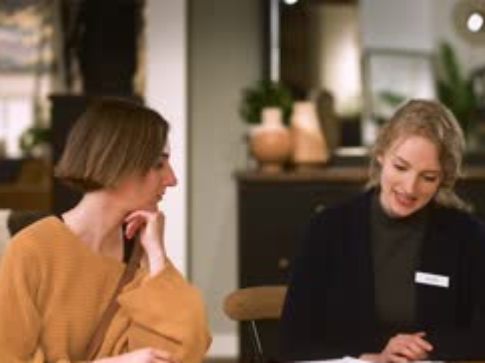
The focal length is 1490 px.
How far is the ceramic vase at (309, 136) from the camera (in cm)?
781.2
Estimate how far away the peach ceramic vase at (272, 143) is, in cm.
769.1
